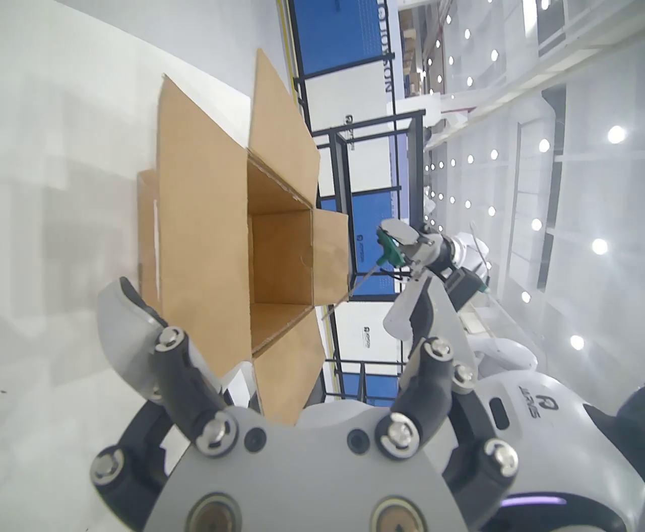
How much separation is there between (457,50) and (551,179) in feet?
9.83

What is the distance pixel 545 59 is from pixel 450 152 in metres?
2.64

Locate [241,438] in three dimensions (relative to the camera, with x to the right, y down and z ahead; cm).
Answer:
(-1.6, 4.1, 5.8)

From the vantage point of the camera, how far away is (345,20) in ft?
7.82

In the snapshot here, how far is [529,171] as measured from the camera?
3913 millimetres

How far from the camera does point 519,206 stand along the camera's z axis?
13.713 ft

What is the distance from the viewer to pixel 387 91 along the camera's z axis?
102.65 inches

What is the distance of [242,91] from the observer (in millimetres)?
1724

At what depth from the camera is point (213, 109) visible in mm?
442

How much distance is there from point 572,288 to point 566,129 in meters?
2.41

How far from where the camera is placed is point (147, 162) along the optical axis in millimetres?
309

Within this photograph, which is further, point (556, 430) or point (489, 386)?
point (489, 386)

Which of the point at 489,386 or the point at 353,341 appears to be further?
the point at 353,341

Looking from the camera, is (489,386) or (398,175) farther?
(398,175)

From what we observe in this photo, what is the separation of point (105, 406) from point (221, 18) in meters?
2.18

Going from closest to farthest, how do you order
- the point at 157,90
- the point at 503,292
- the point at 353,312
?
the point at 157,90
the point at 353,312
the point at 503,292

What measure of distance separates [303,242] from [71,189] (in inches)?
13.84

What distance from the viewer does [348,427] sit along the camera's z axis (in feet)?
0.20

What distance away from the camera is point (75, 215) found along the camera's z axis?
230 mm

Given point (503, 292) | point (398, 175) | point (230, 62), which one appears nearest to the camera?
point (230, 62)

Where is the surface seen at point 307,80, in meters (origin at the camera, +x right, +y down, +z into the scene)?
(-0.013, -2.212, 2.731)

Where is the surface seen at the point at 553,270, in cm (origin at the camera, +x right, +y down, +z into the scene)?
(408.1, 0.9, 377.6)

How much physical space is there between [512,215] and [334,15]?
14.377ft
